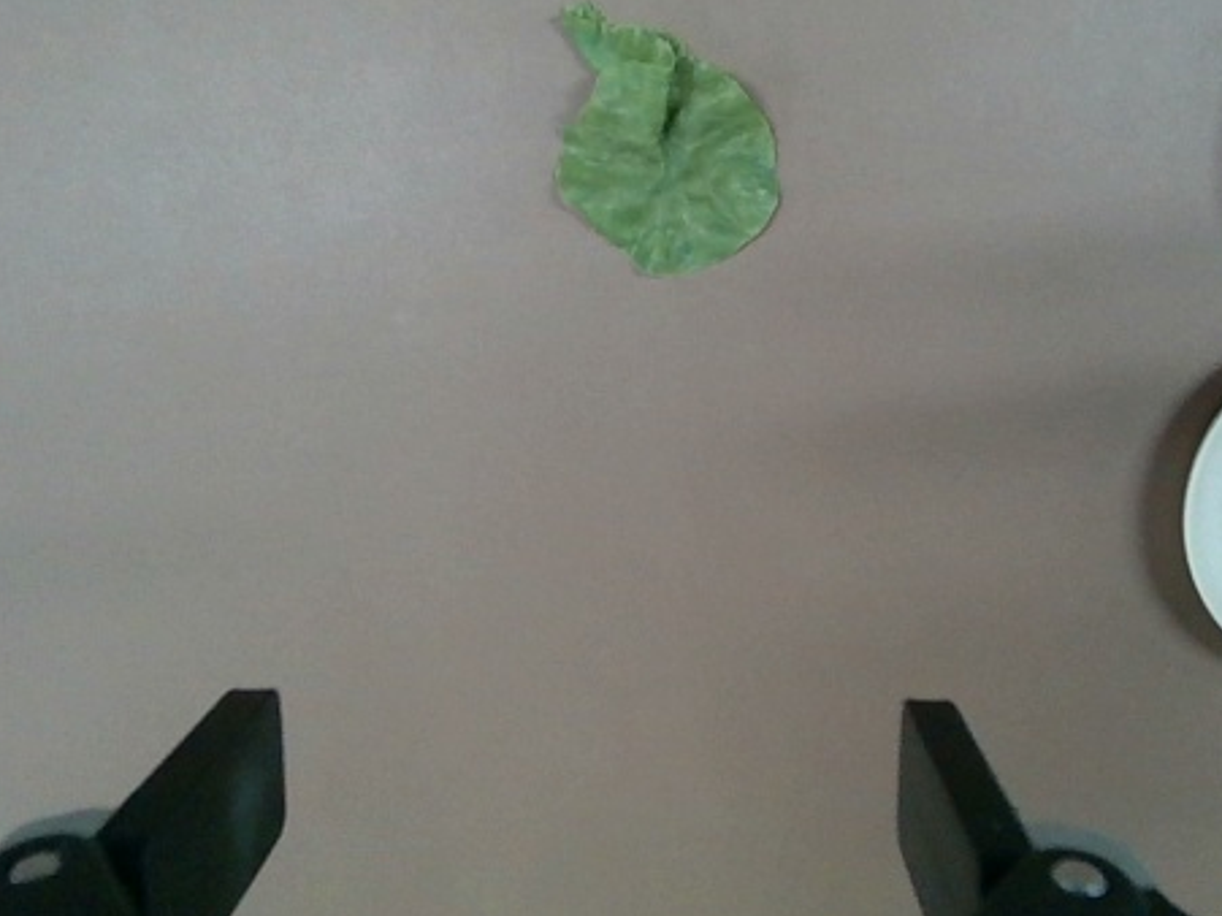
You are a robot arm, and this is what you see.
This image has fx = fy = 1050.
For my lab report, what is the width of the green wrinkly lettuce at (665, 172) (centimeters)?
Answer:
10.8 cm
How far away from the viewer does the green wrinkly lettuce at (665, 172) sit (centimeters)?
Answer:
54.3 cm
